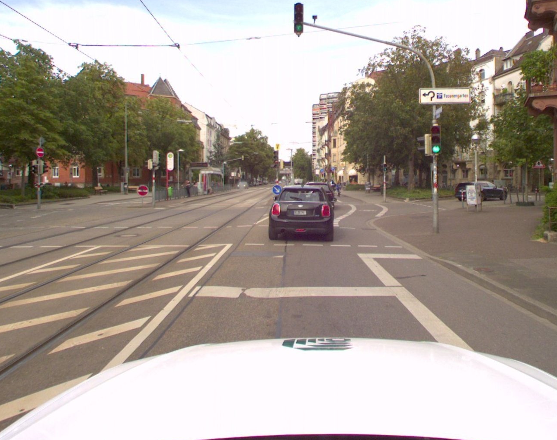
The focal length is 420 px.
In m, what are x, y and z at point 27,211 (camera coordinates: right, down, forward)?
(-13.44, -0.53, 23.92)

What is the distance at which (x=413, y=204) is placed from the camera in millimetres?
25394

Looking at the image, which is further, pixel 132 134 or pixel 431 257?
pixel 132 134

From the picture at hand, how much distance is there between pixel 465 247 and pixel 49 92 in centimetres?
3480

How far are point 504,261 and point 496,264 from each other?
0.47 metres

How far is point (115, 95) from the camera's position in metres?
54.4

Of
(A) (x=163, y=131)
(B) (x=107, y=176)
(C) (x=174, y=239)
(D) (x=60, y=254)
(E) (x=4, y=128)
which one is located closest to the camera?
(D) (x=60, y=254)

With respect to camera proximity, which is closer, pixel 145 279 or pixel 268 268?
pixel 145 279

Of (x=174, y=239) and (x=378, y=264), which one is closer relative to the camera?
(x=378, y=264)

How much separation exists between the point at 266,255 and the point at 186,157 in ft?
184

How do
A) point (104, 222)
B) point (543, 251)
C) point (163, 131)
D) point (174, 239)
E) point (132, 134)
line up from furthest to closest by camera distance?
point (163, 131) → point (132, 134) → point (104, 222) → point (174, 239) → point (543, 251)

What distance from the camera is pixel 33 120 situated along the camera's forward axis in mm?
32154

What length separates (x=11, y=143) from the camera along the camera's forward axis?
106ft

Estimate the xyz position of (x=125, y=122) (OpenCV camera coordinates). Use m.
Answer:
(-16.75, -10.71, 46.95)

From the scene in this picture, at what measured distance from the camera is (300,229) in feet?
33.7

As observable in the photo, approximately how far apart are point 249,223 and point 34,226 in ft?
24.3

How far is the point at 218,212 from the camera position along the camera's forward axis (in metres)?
21.3

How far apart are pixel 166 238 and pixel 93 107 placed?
125 feet

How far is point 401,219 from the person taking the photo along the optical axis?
16.7 metres

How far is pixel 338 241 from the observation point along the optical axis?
10.7 m

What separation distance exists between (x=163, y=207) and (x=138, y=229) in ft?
34.9

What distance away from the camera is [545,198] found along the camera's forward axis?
33.6 feet

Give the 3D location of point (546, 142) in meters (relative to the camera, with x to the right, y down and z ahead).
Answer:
(14.24, -4.06, 20.90)
